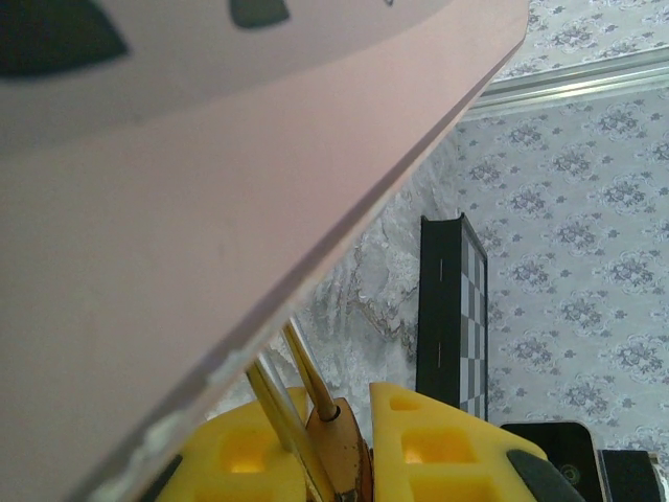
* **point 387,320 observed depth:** 32.0 centimetres
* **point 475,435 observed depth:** 6.7 centimetres
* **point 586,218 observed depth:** 60.5 centimetres
